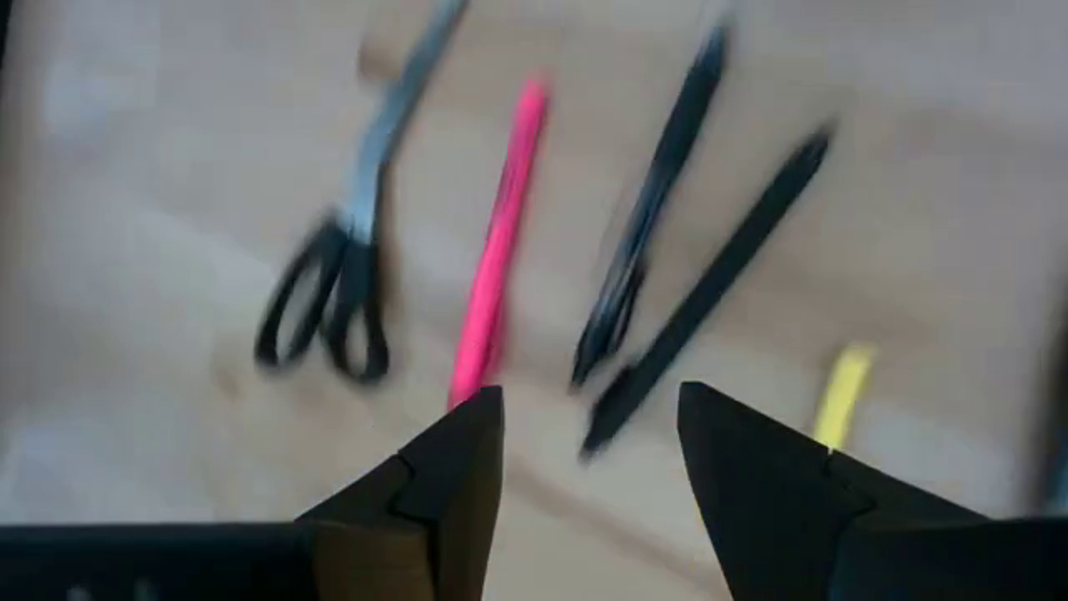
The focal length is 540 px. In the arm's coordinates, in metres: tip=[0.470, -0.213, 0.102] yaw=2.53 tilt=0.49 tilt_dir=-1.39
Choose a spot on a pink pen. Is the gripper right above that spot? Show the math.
Pink pen: pixel (501, 234)
Spot straight below the gripper: (658, 357)
Error right in the image ≈ -0.059 m
Error up in the image ≈ 0.047 m
Image right, in the arm's axes = (cos(yaw), sin(yaw)) = (cos(2.53), sin(2.53)) = (-0.819, 0.574)
Image up, in the arm's axes = (-sin(yaw), cos(yaw)) = (-0.574, -0.819)
Move = error right × image right + error up × image up = -0.059 × (-0.819, 0.574) + 0.047 × (-0.574, -0.819) = (0.021, -0.072) m
New position = tip + move = (0.470, -0.213) + (0.021, -0.072) = (0.491, -0.285) m
Distance to move = √(0.021² + (-0.072)²) = 0.075 m
Lined up (within 0.02 m)? 0.075 ≥ 0.02, so no
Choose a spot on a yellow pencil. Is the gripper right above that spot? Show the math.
Yellow pencil: pixel (843, 393)
Spot straight below the gripper: (658, 357)
Error right in the image ≈ 0.059 m
Error up in the image ≈ -0.010 m
Image right, in the arm's axes = (cos(yaw), sin(yaw)) = (cos(2.53), sin(2.53)) = (-0.819, 0.574)
Image up, in the arm's axes = (-sin(yaw), cos(yaw)) = (-0.574, -0.819)
Move = error right × image right + error up × image up = 0.059 × (-0.819, 0.574) + (-0.010) × (-0.574, -0.819) = (-0.043, 0.042) m
New position = tip + move = (0.470, -0.213) + (-0.043, 0.042) = (0.427, -0.171) m
Distance to move = √((-0.043)² + 0.042²) = 0.060 m
Lined up (within 0.02 m)? 0.060 ≥ 0.02, so no
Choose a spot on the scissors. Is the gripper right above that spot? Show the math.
Scissors: pixel (342, 274)
Spot straight below the gripper: (658, 357)
Error right in the image ≈ -0.131 m
Error up in the image ≈ 0.032 m
Image right, in the arm's axes = (cos(yaw), sin(yaw)) = (cos(2.53), sin(2.53)) = (-0.819, 0.574)
Image up, in the arm's axes = (-sin(yaw), cos(yaw)) = (-0.574, -0.819)
Move = error right × image right + error up × image up = -0.131 × (-0.819, 0.574) + 0.032 × (-0.574, -0.819) = (0.089, -0.101) m
New position = tip + move = (0.470, -0.213) + (0.089, -0.101) = (0.559, -0.314) m
Distance to move = √(0.089² + (-0.101)²) = 0.135 m
Lined up (within 0.02 m)? 0.135 ≥ 0.02, so no
